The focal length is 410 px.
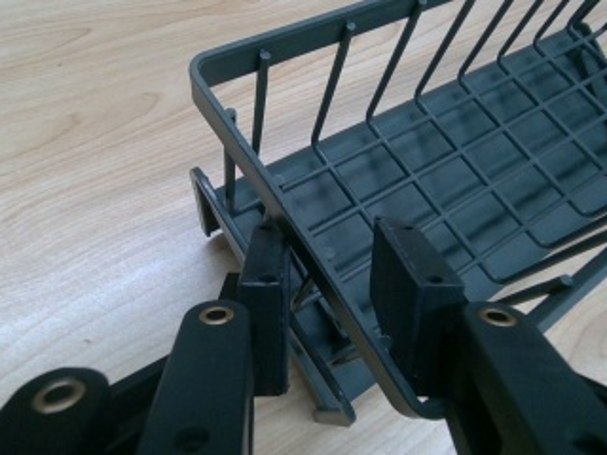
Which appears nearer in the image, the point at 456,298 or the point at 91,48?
the point at 456,298

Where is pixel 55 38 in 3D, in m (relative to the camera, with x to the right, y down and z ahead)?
(-0.143, -0.109, 0.231)

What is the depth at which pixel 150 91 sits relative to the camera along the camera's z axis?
8.84 inches

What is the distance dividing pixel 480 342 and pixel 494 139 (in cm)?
16.9

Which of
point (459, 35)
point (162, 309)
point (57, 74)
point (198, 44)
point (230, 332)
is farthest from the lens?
point (459, 35)

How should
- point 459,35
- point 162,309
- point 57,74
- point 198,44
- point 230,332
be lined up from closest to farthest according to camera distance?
point 230,332, point 162,309, point 57,74, point 198,44, point 459,35

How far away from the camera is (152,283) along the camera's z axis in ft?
0.59

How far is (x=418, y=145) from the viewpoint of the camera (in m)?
0.20

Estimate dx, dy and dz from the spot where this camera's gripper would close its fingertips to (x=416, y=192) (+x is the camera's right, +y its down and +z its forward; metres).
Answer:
(0.045, -0.023, 0.074)

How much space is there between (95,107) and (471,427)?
0.22 m

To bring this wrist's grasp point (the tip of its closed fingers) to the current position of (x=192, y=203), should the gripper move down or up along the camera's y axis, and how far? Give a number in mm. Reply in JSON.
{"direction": "up", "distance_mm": 19}

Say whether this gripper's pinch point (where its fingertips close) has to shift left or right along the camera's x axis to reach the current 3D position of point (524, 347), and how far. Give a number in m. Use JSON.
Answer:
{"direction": "right", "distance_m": 0.026}

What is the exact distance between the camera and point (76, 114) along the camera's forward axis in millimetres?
211

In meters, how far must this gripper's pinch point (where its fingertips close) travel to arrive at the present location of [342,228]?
0.06

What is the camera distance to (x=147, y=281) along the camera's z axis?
179 mm

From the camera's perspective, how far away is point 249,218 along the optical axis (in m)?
0.17

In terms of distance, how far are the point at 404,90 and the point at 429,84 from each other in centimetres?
1.7

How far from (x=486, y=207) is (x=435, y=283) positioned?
132mm

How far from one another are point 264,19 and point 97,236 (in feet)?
0.57

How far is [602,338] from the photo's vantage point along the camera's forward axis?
0.651 ft

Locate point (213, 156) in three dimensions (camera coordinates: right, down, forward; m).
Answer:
(-0.047, -0.037, 0.212)

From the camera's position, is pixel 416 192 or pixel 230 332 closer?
pixel 230 332

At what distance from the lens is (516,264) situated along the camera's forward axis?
183 mm

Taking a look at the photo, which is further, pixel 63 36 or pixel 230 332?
pixel 63 36

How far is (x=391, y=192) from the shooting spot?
0.597ft

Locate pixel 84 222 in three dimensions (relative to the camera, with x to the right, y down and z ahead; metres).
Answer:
(-0.101, -0.002, 0.186)

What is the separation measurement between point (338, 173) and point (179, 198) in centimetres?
7.8
